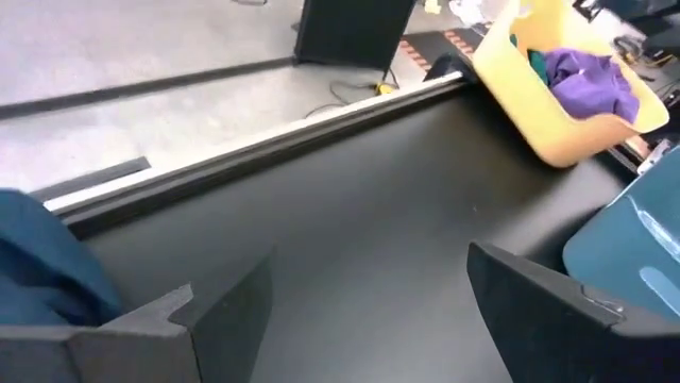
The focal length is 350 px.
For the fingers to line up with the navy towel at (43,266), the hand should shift 21.1 centimetres left.
